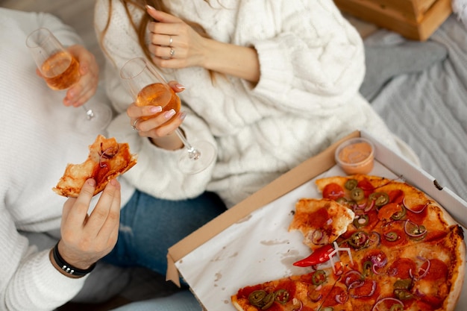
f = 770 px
will need to grip the plastic sauce cup seen at <356, 156>, how wide is it
1) 3 cm 2) 7 cm
2
Before the grasp: does the red chili pepper seen at <316, 256> fit within a 0.85 cm grip aperture?
1) No 2) Yes
1
Find the true width of the wine glass seen at <168, 101>.
1) 6 cm 2) 9 cm
1
depth of the red chili pepper seen at <316, 256>
1) 55 cm 2) 25 cm 3) 120 cm
3
What's the length of the vector from the red chili pepper seen at <316, 256> to the plastic sauce cup seen at <356, 156>?
1) 20 cm 2) 4 cm 3) 12 cm 4) 7 cm
1
